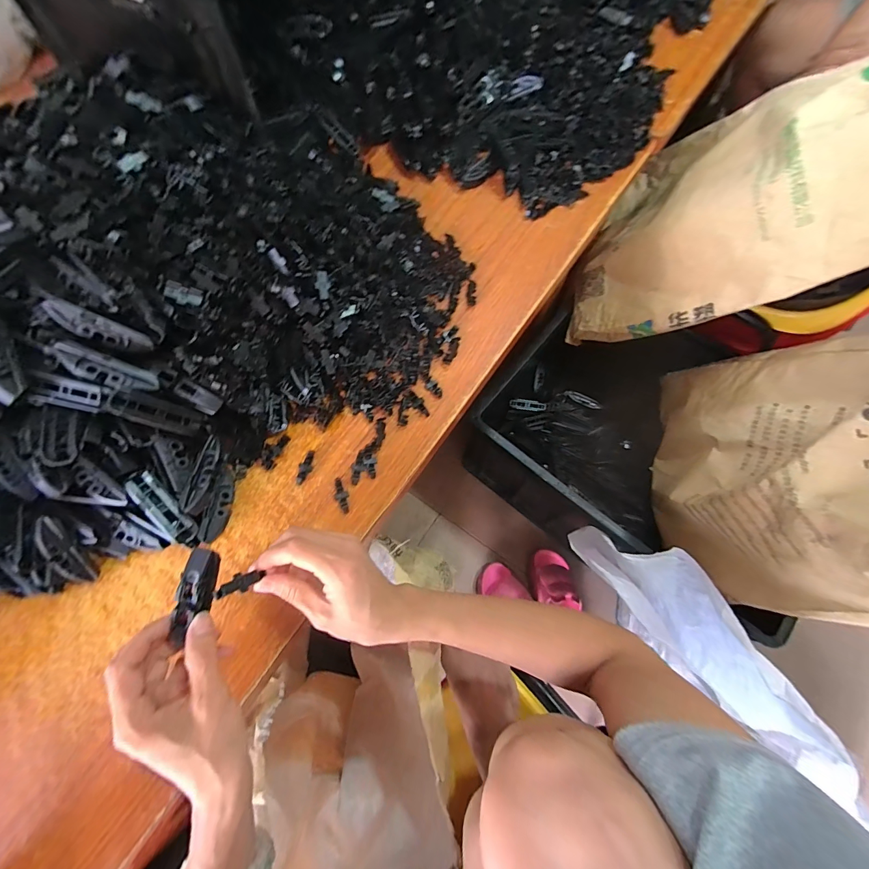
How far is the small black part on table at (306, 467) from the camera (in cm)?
39.5
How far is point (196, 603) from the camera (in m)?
0.274
